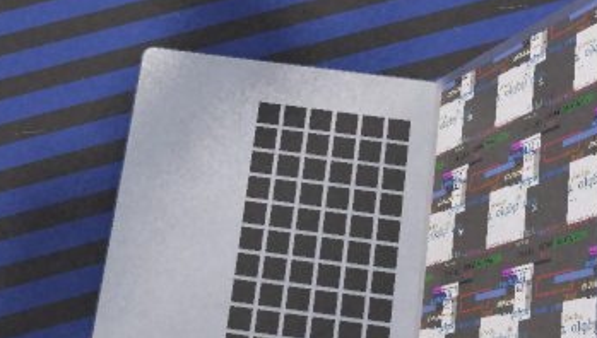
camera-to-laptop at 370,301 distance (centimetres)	77.0
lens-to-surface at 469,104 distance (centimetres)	76.8
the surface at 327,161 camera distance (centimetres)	80.1
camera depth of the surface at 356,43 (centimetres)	84.3
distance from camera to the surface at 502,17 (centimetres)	85.3
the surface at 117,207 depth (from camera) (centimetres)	78.5
